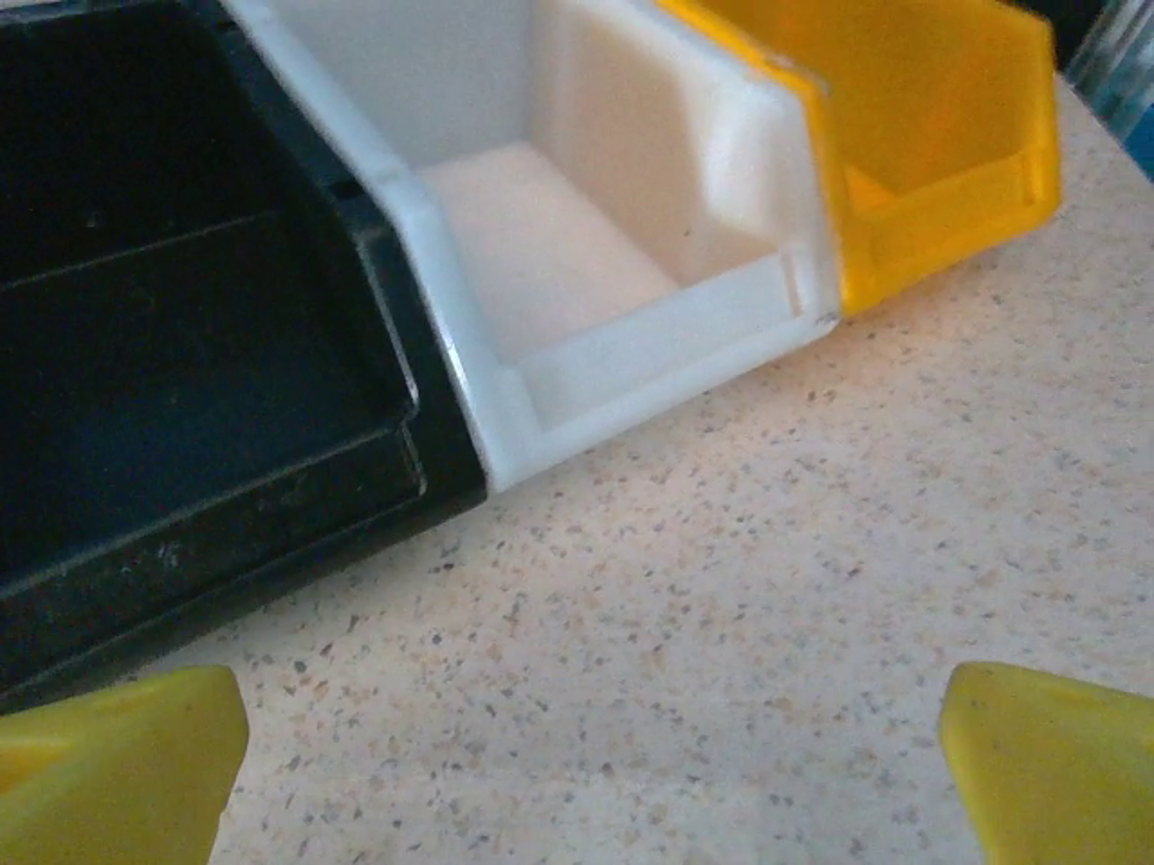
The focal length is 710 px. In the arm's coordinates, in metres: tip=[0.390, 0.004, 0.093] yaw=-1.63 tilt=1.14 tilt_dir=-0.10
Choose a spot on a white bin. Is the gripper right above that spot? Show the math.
White bin: pixel (597, 343)
Spot straight below the gripper: (559, 822)
Offset right in the picture ≈ 0.005 m
Offset up in the picture ≈ 0.098 m
Picture right, in the arm's axes = (cos(yaw), sin(yaw)) = (cos(-1.63), sin(-1.63)) = (-0.059, -0.998)
Picture up, in the arm's axes = (-sin(yaw), cos(yaw)) = (0.998, -0.059)
Move = offset right * picture right + offset up * picture up = 0.005 * (-0.059, -0.998) + 0.098 * (0.998, -0.059) = (0.098, -0.011) m
New position = tip + move = (0.390, 0.004) + (0.098, -0.011) = (0.488, -0.007) m
Length of the move = sqrt(0.098^2 + (-0.011)^2) = 0.099 m
Lined up (within 0.02 m)? 0.099 >= 0.02, so no
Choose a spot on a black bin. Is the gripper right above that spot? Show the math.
Black bin: pixel (197, 359)
Spot straight below the gripper: (559, 822)
Offset right in the picture ≈ -0.118 m
Offset up in the picture ≈ 0.129 m
Picture right, in the arm's axes = (cos(yaw), sin(yaw)) = (cos(-1.63), sin(-1.63)) = (-0.059, -0.998)
Picture up, in the arm's axes = (-sin(yaw), cos(yaw)) = (0.998, -0.059)
Move = offset right * picture right + offset up * picture up = -0.118 * (-0.059, -0.998) + 0.129 * (0.998, -0.059) = (0.136, 0.110) m
New position = tip + move = (0.390, 0.004) + (0.136, 0.110) = (0.526, 0.114) m
Length of the move = sqrt(0.136^2 + 0.110^2) = 0.175 m
Lined up (within 0.02 m)? 0.175 >= 0.02, so no
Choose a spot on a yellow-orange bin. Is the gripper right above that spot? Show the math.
Yellow-orange bin: pixel (938, 146)
Spot straight below the gripper: (559, 822)
Offset right in the picture ≈ 0.148 m
Offset up in the picture ≈ 0.240 m
Picture right, in the arm's axes = (cos(yaw), sin(yaw)) = (cos(-1.63), sin(-1.63)) = (-0.059, -0.998)
Picture up, in the arm's axes = (-sin(yaw), cos(yaw)) = (0.998, -0.059)
Move = offset right * picture right + offset up * picture up = 0.148 * (-0.059, -0.998) + 0.240 * (0.998, -0.059) = (0.231, -0.162) m
New position = tip + move = (0.390, 0.004) + (0.231, -0.162) = (0.621, -0.158) m
Length of the move = sqrt(0.231^2 + (-0.162)^2) = 0.282 m
Lined up (within 0.02 m)? 0.282 >= 0.02, so no
